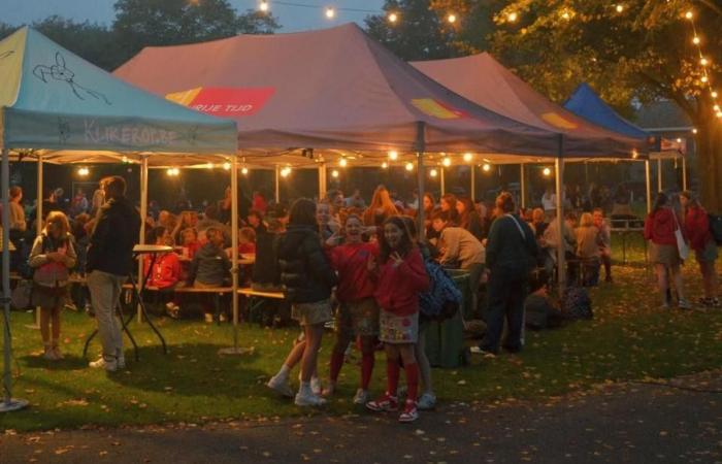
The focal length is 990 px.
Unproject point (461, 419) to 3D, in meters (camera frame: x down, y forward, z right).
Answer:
(1.45, 7.66, 0.78)

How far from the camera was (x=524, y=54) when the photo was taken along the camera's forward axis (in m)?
33.2

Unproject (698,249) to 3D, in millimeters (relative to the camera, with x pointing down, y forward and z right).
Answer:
(243, 14133, 4827)

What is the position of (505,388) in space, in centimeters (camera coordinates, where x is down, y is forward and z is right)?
(140, 884, 129)

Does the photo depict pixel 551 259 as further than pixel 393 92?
Yes

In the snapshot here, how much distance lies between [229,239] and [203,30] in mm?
49665

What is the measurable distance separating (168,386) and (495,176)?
145ft

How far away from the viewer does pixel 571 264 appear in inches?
647

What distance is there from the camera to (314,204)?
7988 mm

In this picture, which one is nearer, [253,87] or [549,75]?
[253,87]

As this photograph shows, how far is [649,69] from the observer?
1064 inches

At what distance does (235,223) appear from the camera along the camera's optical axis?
11.0 metres

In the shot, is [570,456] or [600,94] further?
[600,94]

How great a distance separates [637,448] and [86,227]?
9.50m

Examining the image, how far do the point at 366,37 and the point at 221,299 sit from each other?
4241mm

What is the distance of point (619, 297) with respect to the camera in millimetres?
15547

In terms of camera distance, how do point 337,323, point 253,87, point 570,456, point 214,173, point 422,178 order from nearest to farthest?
point 570,456 < point 337,323 < point 422,178 < point 253,87 < point 214,173

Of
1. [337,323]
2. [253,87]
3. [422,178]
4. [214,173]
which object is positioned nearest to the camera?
[337,323]

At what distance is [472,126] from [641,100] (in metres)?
23.2

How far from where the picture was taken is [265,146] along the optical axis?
11.7 m

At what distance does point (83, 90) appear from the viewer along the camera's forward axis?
8.98m

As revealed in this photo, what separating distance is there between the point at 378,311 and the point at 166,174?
3330cm

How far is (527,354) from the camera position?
1055cm
